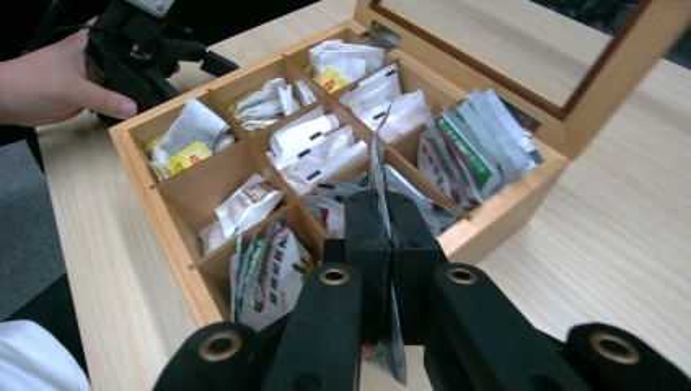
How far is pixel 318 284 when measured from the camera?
0.224 ft

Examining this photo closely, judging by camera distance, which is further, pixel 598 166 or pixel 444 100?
pixel 598 166

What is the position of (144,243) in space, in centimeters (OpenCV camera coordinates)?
(-16.6, 4.0, 29.2)

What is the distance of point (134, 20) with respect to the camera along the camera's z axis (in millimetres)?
286

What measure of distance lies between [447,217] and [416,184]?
0.113 ft

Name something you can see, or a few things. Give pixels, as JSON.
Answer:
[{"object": "tea packet", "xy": [380, 163]}]

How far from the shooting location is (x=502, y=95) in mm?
245

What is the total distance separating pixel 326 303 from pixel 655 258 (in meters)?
0.301

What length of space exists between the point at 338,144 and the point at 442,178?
8.0cm

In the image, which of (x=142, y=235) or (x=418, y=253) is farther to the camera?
(x=142, y=235)

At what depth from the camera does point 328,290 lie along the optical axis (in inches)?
2.61

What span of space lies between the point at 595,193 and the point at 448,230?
0.179 meters

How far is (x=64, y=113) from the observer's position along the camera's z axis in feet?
1.052

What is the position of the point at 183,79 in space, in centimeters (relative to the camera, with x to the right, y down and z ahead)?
(-19.4, -13.9, 42.3)

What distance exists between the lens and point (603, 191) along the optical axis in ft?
0.960

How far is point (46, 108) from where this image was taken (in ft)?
1.008

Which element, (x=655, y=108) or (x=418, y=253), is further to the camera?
(x=655, y=108)

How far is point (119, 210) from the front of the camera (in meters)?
0.313
